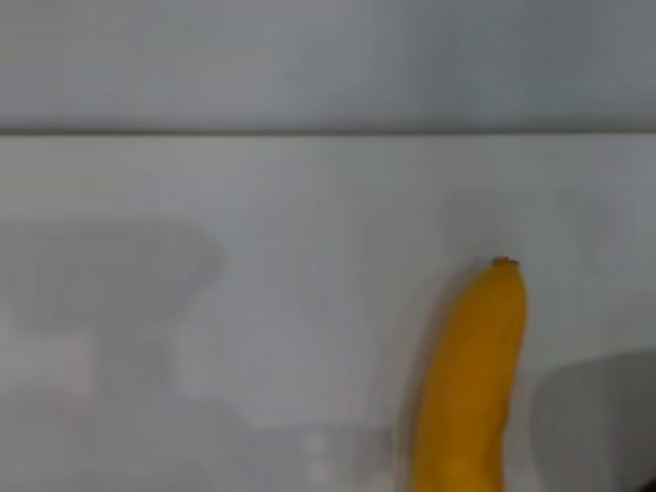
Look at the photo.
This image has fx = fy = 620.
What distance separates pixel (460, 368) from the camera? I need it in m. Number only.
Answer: 0.299
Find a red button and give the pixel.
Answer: not in the image
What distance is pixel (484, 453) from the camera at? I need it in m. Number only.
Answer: 0.284
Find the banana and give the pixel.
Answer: (472, 380)
